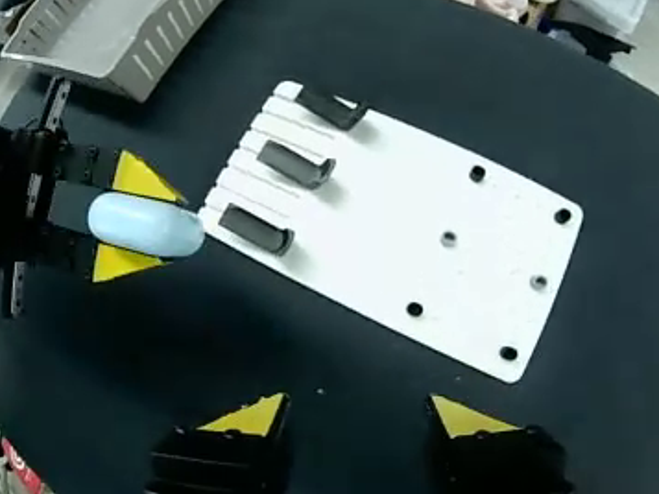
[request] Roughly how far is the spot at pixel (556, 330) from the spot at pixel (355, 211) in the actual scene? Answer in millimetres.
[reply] 192 millimetres
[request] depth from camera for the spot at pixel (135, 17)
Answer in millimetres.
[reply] 435 millimetres
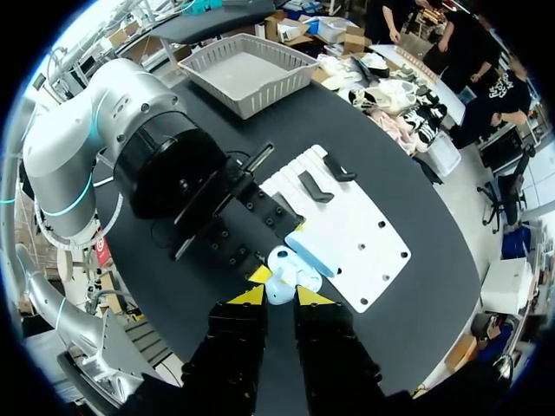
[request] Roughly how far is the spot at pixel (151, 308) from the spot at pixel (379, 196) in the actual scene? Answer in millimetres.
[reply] 532 millimetres
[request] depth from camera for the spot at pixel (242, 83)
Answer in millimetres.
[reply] 394 millimetres
